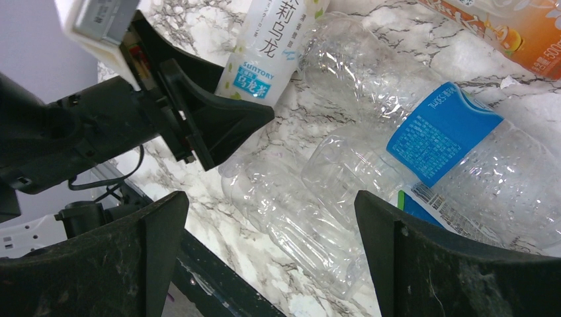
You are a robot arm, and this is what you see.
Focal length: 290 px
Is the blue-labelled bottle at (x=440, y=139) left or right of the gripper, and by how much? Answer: 0.099 meters right
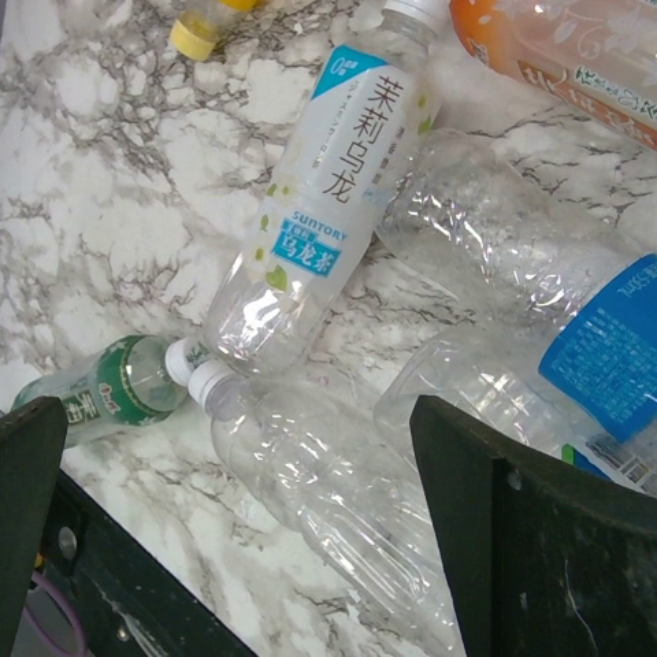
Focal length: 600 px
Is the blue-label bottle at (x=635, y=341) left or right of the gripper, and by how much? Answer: 0.130 meters right
